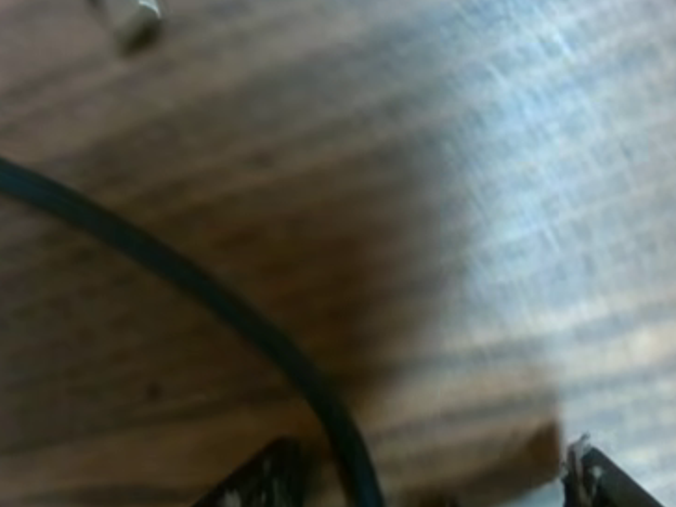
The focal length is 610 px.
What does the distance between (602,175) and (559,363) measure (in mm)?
31

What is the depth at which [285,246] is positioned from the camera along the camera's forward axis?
0.094 metres

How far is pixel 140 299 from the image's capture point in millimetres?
97

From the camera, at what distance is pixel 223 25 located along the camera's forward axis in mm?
91

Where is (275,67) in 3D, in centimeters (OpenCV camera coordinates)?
(-0.9, -2.7, 9.1)

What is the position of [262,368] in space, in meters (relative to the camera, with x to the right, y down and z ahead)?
(-0.011, 0.018, 0.097)

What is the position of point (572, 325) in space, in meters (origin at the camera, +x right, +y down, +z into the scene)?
(0.038, 0.012, 0.093)

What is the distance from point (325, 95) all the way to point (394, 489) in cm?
6.4

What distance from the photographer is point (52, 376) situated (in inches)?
3.90

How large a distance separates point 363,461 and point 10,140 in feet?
0.233

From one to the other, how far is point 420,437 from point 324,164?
46 millimetres

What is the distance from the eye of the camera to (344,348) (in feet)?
0.315

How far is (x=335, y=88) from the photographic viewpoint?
9.1cm

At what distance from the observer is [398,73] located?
9.0cm

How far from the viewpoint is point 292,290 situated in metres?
0.095

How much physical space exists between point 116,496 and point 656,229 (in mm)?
96

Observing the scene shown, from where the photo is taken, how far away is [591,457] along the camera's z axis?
80 millimetres

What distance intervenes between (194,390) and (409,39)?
0.206 ft
